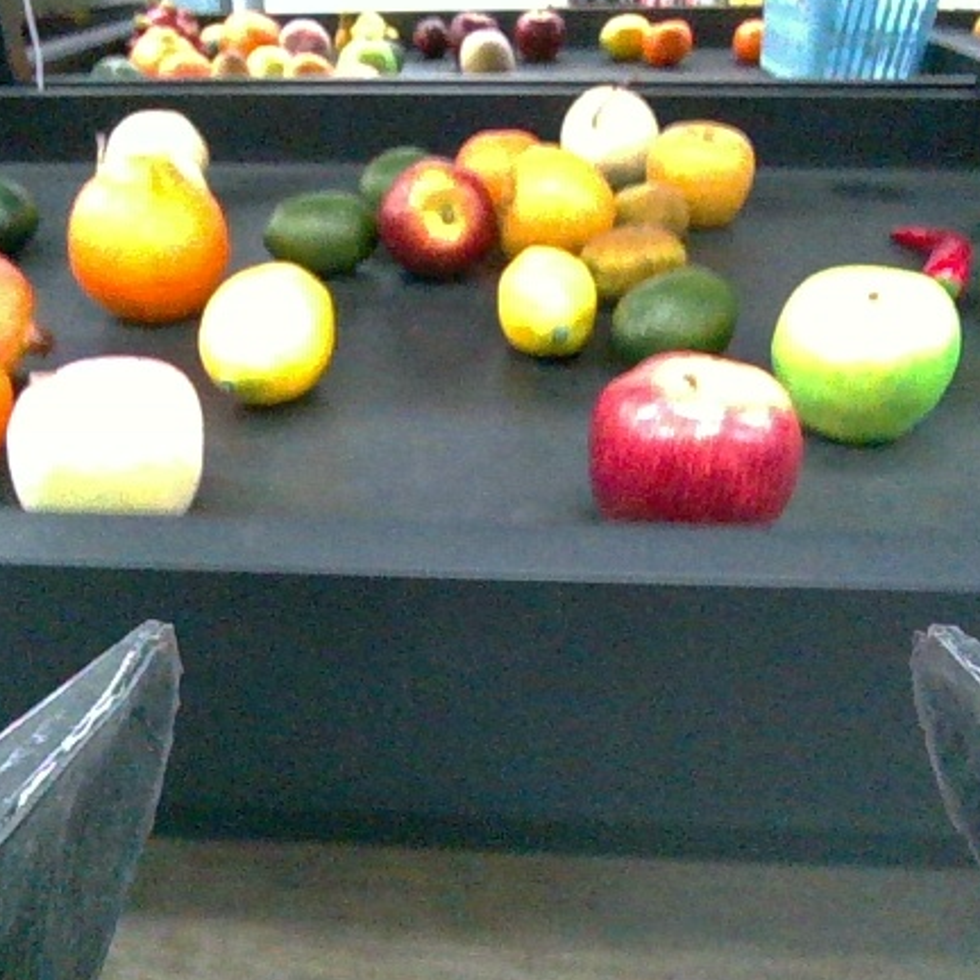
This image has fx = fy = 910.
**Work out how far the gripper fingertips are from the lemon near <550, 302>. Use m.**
0.428 m.

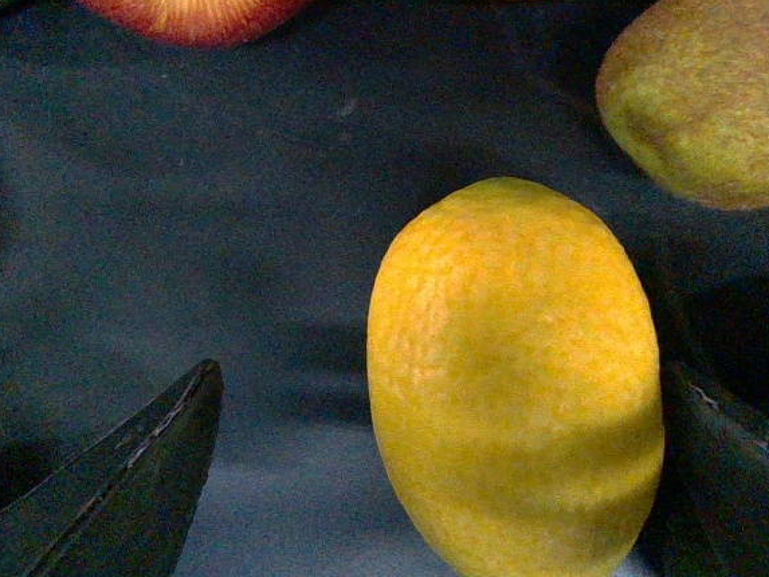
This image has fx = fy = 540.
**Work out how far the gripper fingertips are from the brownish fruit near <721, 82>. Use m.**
0.076 m.

